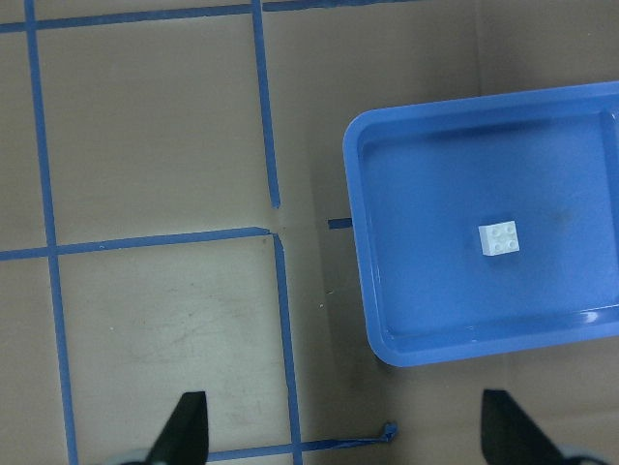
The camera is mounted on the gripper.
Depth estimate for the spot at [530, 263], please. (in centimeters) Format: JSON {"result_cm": 49.6}
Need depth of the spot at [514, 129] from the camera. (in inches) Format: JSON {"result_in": 19.4}
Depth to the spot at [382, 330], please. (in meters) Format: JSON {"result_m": 0.474}
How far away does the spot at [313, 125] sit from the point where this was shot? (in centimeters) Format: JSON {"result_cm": 48.8}
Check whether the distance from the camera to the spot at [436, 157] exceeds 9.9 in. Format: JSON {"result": true}
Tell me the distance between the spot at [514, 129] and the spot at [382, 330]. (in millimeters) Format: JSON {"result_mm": 264}
